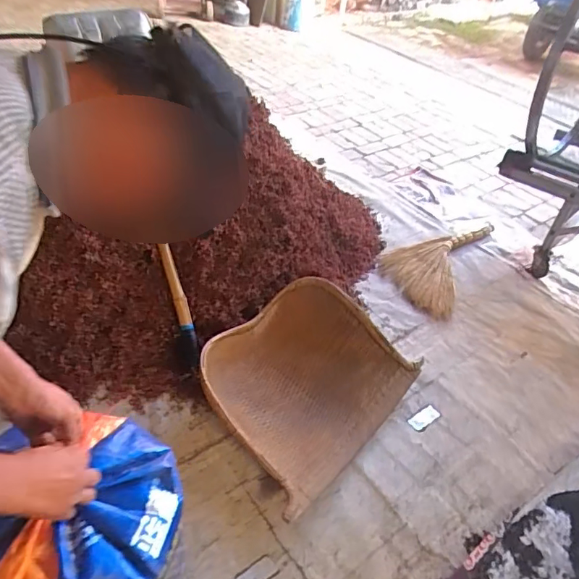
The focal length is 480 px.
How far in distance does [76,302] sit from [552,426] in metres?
1.58

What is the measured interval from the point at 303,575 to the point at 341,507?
20.4cm

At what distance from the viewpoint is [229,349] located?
5.315ft

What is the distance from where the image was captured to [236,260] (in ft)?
5.59

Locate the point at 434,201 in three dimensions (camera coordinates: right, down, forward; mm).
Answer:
(725, -440, 2420)

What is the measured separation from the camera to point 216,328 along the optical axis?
167.7cm

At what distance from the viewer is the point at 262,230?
70.40 inches

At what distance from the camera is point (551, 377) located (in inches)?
66.62

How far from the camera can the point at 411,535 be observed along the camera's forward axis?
130.3 cm

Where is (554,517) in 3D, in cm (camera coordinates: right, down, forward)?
(74.8, 64.2, 136.5)

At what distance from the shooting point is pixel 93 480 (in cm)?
66.2

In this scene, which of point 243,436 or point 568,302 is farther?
point 568,302

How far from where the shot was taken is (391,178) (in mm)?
2566

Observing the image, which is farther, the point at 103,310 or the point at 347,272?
the point at 347,272

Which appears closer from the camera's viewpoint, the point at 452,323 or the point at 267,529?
the point at 267,529

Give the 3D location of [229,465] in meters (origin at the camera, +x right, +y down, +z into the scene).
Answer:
(-0.173, 0.510, 1.406)

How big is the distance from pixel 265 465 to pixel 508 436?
79.7cm

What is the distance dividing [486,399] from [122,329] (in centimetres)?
124.0

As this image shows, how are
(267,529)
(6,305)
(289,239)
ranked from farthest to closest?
(289,239), (267,529), (6,305)

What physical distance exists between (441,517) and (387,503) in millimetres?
150

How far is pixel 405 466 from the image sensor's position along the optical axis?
4.753 feet

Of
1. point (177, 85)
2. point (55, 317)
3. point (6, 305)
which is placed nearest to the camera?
point (6, 305)

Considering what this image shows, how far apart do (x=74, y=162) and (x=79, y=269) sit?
104.9 centimetres
